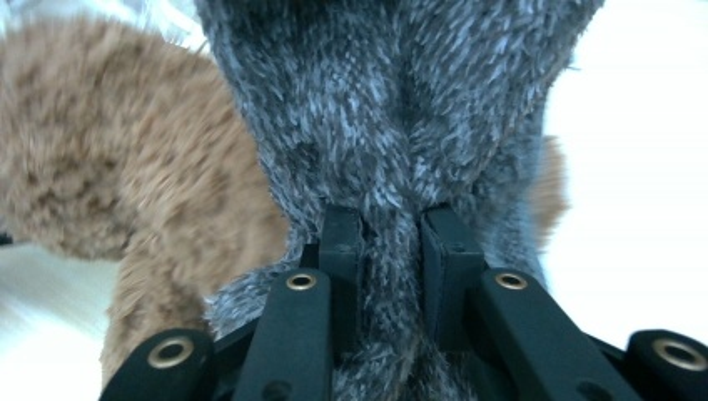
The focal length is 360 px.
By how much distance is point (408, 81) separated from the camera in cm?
8.9

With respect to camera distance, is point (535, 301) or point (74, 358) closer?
point (535, 301)

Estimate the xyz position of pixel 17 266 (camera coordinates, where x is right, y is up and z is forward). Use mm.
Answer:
(-224, -44, 241)

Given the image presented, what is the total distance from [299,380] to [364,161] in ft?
0.17

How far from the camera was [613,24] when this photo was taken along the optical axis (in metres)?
0.30

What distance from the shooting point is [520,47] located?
8.0 centimetres

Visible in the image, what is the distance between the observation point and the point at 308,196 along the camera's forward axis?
9.2 cm

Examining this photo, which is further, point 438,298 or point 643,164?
point 643,164

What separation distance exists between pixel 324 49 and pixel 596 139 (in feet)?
0.79

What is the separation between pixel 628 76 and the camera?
273mm

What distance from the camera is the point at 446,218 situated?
0.284 feet

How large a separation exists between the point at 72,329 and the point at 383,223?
0.764 feet

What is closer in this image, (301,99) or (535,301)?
(535,301)

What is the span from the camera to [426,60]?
86 mm

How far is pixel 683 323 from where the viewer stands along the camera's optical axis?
19.2 cm

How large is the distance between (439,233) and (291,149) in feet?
0.13

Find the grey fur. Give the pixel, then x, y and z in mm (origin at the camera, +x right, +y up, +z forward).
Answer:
(393, 126), at (10, 18, 87)

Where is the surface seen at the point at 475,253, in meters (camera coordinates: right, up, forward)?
(0.025, -0.011, 0.075)
